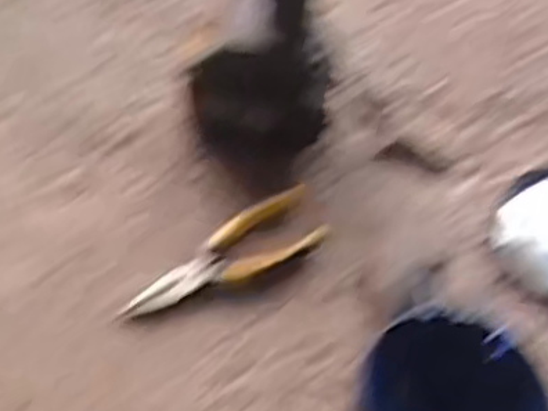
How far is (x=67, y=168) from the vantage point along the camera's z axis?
697 mm

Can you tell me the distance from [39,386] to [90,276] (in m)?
0.090

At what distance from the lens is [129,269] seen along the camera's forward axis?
64.8 centimetres

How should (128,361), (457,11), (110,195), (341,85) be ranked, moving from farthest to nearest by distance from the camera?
1. (457,11)
2. (341,85)
3. (110,195)
4. (128,361)

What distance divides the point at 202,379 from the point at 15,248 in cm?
17.4

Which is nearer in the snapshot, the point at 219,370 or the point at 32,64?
the point at 219,370

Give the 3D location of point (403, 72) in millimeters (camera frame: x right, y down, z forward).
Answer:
(113, -116, 791)

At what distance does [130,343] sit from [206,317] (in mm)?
59

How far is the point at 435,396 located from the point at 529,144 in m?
0.292

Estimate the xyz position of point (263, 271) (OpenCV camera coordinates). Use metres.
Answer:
(-0.008, 0.050, 0.658)

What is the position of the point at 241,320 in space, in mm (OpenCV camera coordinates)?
(-24, 84, 647)

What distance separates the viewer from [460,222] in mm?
720

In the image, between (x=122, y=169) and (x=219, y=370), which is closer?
(x=219, y=370)

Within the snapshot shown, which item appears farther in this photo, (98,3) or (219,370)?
(98,3)

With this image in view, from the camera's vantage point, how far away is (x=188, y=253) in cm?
65.8

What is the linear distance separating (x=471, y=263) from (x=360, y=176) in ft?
0.368

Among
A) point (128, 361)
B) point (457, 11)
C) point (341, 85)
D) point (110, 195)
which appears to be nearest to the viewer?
point (128, 361)

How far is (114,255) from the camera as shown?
656mm

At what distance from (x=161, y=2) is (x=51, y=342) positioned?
345mm

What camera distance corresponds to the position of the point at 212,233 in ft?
2.172

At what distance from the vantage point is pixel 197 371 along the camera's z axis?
0.622 metres

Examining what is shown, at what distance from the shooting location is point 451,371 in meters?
0.562

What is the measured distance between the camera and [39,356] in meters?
0.614
